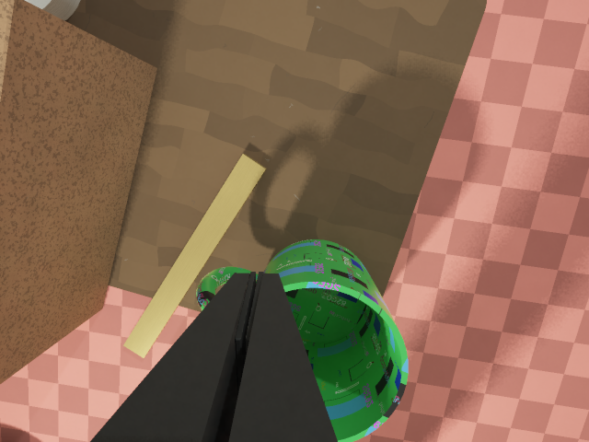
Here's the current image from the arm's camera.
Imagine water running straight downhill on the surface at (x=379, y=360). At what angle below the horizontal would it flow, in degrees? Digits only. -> 88
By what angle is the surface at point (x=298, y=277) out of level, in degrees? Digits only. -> 89
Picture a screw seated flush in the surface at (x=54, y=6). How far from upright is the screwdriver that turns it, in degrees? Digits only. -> 90
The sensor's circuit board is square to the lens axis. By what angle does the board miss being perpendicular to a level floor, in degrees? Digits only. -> 78
